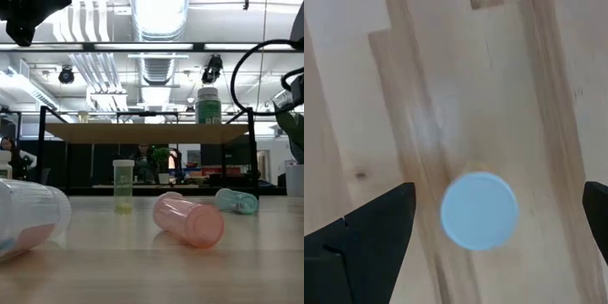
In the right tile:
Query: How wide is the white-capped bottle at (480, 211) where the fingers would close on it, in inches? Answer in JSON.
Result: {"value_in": 1.0}
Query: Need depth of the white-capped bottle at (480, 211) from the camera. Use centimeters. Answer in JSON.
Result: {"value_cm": 9.1}
